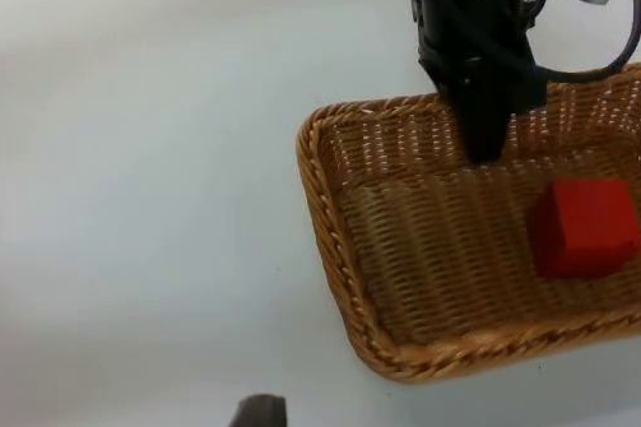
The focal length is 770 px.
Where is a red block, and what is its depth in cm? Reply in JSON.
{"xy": [580, 222], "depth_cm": 48.4}
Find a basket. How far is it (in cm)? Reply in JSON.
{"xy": [439, 292], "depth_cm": 51.3}
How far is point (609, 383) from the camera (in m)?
0.51
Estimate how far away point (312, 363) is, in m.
0.50
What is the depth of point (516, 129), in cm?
55.4
